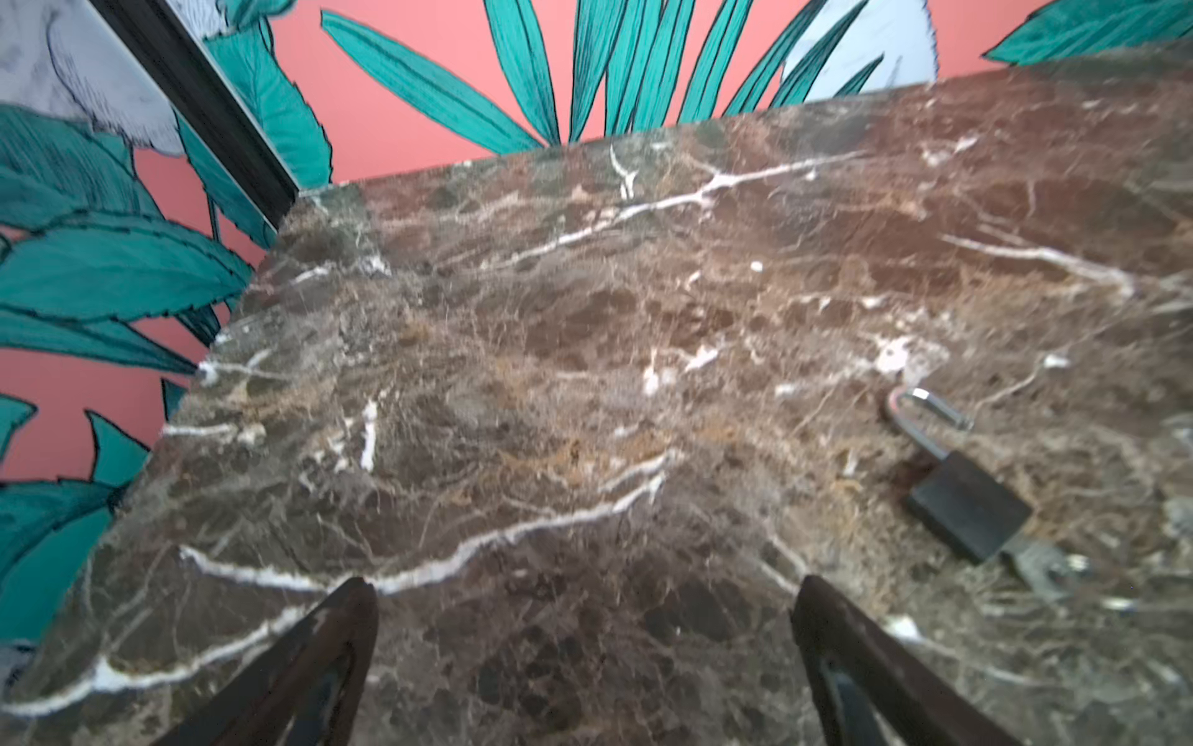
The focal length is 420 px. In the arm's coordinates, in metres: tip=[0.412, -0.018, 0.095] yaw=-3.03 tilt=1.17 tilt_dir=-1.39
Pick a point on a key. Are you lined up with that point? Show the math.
Key: at (1042, 567)
Spot straight below the gripper: (611, 652)
Offset right in the picture ~ 0.148 m
Offset up in the picture ~ 0.019 m
Picture right, in the arm's axes = (cos(yaw), sin(yaw)) = (cos(-3.03), sin(-3.03)) = (-0.994, -0.111)
Picture up, in the arm's axes = (-sin(yaw), cos(yaw)) = (0.111, -0.994)
Move = offset right * picture right + offset up * picture up = 0.148 * (-0.994, -0.111) + 0.019 * (0.111, -0.994) = (-0.145, -0.035) m
Target = tip + move = (0.412, -0.018) + (-0.145, -0.035) = (0.267, -0.053) m
Length of the move = sqrt((-0.145)**2 + (-0.035)**2) = 0.149 m
Lined up (within 0.02 m)? 0.149 >= 0.02, so no
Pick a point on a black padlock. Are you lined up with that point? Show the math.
Black padlock: at (968, 510)
Spot straight below the gripper: (611, 652)
Offset right in the picture ~ 0.132 m
Offset up in the picture ~ 0.036 m
Picture right, in the arm's axes = (cos(yaw), sin(yaw)) = (cos(-3.03), sin(-3.03)) = (-0.994, -0.111)
Picture up, in the arm's axes = (-sin(yaw), cos(yaw)) = (0.111, -0.994)
Move = offset right * picture right + offset up * picture up = 0.132 * (-0.994, -0.111) + 0.036 * (0.111, -0.994) = (-0.127, -0.050) m
Target = tip + move = (0.412, -0.018) + (-0.127, -0.050) = (0.285, -0.068) m
Length of the move = sqrt((-0.127)**2 + (-0.050)**2) = 0.136 m
Lined up (within 0.02 m)? 0.136 >= 0.02, so no
